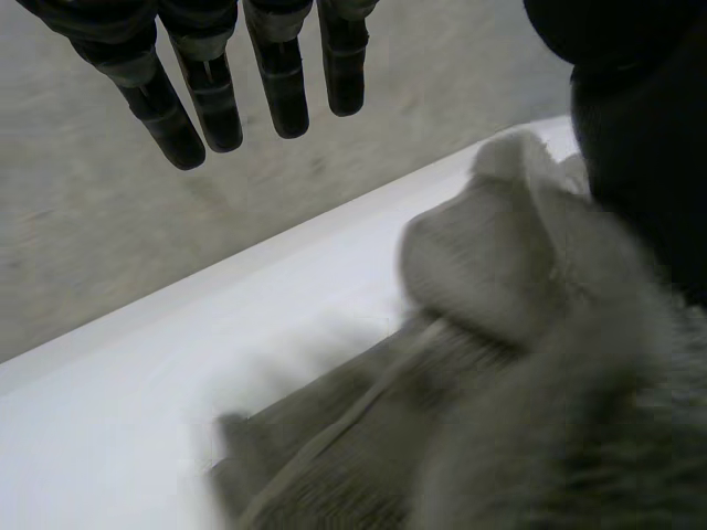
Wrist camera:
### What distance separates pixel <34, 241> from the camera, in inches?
Maybe 20in.

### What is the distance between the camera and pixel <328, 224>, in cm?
60cm.

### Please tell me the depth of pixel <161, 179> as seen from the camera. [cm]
Around 58cm.

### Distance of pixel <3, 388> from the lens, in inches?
16in.

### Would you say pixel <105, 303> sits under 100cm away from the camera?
Yes

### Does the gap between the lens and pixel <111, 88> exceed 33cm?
Yes

